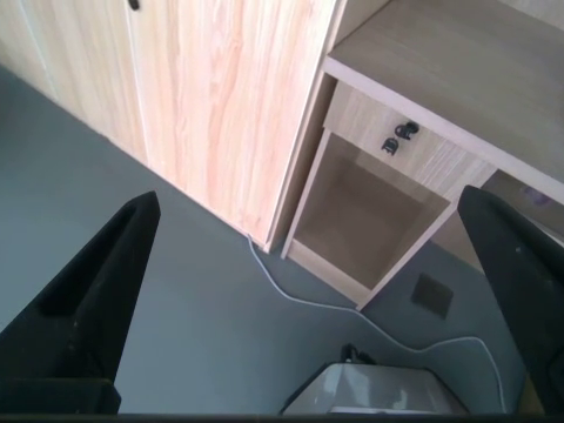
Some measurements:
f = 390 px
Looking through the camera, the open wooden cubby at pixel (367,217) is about 113.9 centimetres away.
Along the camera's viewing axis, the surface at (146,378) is 91.6 centimetres out.
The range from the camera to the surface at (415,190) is 118.4 centimetres.
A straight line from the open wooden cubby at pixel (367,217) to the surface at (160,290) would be 62.2 centimetres long.
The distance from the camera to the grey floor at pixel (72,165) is 122.2 centimetres.
